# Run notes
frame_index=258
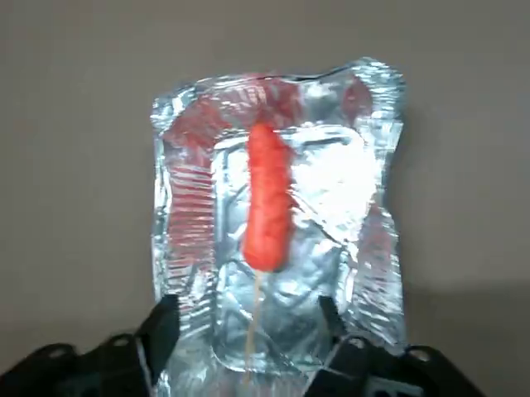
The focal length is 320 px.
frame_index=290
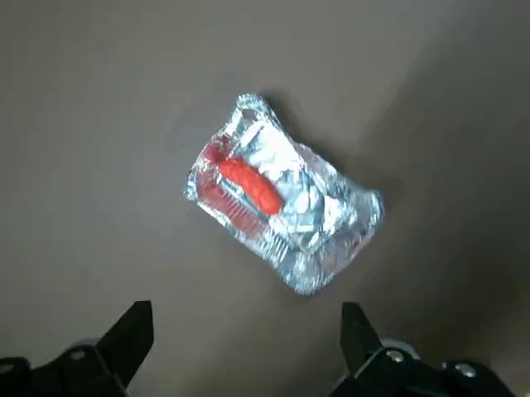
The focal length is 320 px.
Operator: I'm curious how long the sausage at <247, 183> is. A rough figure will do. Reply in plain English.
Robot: That's around 98 millimeters.
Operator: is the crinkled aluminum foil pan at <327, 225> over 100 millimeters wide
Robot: Yes
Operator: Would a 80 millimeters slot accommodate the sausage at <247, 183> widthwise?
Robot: Yes
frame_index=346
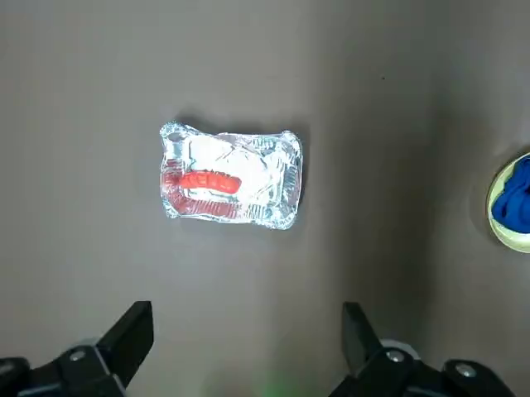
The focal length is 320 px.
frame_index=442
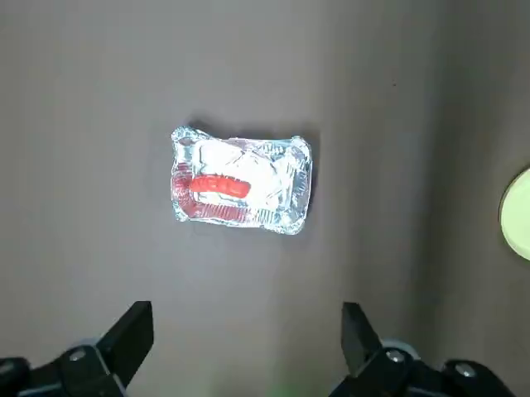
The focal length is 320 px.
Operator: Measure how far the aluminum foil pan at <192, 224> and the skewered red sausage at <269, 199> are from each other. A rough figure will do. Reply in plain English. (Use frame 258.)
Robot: Just about 56 millimeters.
